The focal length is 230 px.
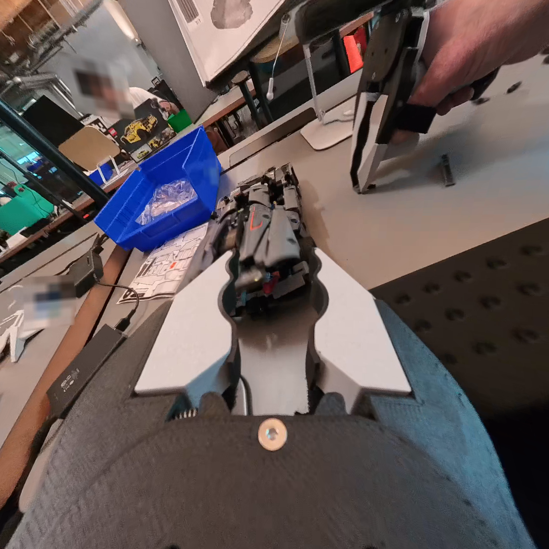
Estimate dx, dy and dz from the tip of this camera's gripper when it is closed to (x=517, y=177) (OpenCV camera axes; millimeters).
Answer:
(228, -75, 64)

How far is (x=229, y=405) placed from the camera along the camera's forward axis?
197 mm

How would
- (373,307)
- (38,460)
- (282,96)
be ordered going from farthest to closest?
(282,96)
(38,460)
(373,307)

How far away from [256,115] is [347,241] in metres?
1.407

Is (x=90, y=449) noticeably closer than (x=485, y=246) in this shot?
Yes

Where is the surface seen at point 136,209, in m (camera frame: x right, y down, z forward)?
(-0.323, -0.152, 0.538)

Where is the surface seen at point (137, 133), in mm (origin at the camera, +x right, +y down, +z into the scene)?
(-998, -1029, 1683)

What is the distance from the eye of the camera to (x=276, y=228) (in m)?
0.214

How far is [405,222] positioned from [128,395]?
26.7cm

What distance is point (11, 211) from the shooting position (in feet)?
7.126

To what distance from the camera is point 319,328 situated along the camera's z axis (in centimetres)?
8.0

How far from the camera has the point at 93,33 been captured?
4969 mm

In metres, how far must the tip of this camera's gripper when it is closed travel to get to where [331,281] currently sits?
0.058

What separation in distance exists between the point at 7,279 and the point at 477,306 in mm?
1288

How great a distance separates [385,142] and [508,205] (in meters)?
0.125

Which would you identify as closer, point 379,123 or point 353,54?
point 379,123

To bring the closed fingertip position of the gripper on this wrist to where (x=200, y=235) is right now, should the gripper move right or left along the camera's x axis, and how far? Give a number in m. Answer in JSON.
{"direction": "left", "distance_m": 0.138}

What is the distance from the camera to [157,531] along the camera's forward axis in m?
0.038

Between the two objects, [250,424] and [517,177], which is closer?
[250,424]

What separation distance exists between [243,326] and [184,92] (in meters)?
0.420

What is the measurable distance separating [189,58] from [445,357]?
54.2cm

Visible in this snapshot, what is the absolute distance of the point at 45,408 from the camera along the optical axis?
0.293 m

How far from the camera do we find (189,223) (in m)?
0.449

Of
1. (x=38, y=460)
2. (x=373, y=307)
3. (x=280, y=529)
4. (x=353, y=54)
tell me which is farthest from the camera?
(x=353, y=54)

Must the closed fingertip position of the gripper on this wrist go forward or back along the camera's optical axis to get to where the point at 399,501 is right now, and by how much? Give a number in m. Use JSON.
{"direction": "back", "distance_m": 0.111}

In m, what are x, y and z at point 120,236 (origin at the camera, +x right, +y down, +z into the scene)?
(-0.311, -0.077, 0.466)

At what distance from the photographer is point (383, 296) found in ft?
0.592
